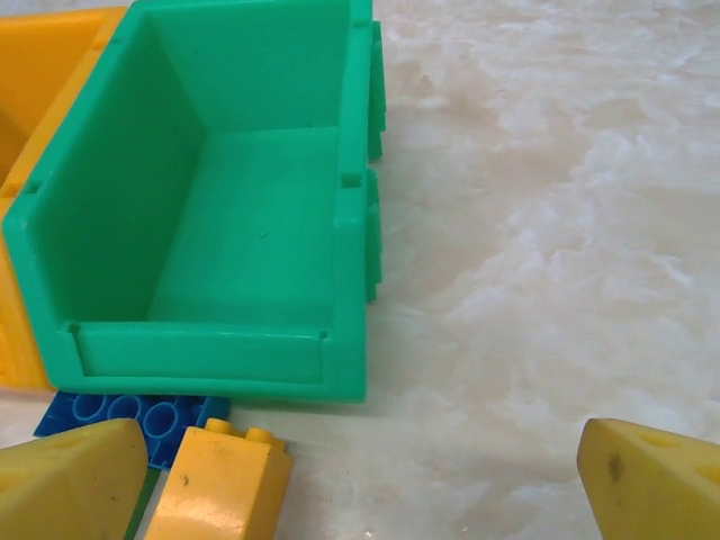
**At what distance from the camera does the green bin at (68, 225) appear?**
16.3 centimeters.

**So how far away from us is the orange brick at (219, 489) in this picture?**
14.3 centimeters.

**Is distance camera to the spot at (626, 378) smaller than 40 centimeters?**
Yes.

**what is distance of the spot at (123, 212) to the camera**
19.4 centimeters.

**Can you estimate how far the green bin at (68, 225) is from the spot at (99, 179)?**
2.6 centimeters.

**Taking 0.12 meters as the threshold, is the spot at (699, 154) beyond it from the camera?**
Yes.

